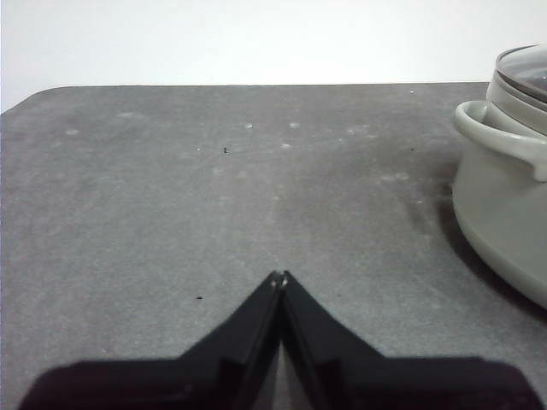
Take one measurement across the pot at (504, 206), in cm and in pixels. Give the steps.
Physical span ≈ 17.5 cm
Edges: (499, 55), (499, 276)
Apparent span = 276 - 55 = 221 px
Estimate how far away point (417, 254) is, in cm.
32.4
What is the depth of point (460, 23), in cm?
68.8
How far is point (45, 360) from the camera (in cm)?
23.9
